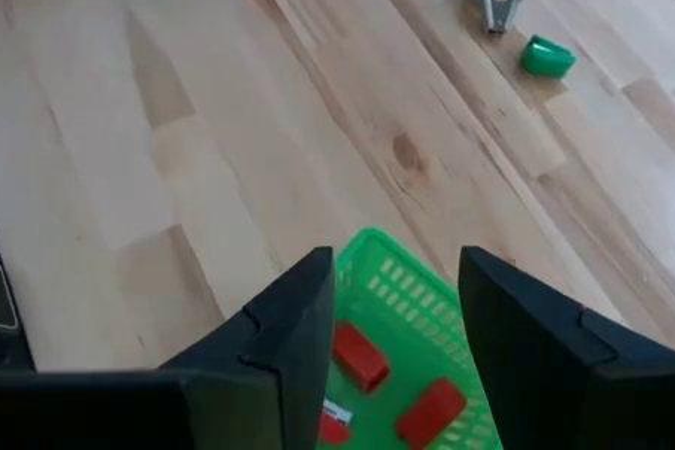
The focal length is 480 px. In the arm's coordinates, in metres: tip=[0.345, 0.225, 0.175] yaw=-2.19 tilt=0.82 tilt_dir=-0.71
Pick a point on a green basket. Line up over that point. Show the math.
Green basket: pixel (397, 301)
Spot straight below the gripper: (347, 351)
Offset right in the image ≈ 0.027 m
Offset up in the image ≈ 0.028 m
Image right, in the arm's axes = (cos(yaw), sin(yaw)) = (cos(-2.19), sin(-2.19)) = (-0.580, -0.814)
Image up, in the arm's axes = (-sin(yaw), cos(yaw)) = (0.814, -0.580)
Move = offset right · image right + offset up · image up = 0.027 · (-0.580, -0.814) + 0.028 · (0.814, -0.580) = (0.007, -0.038) m
New position = tip + move = (0.345, 0.225) + (0.007, -0.038) = (0.352, 0.187) m
Length of the move = √(0.007² + (-0.038)²) = 0.039 m
Lined up before the move (within 0.02 m)? 0.039 ≥ 0.02, so no
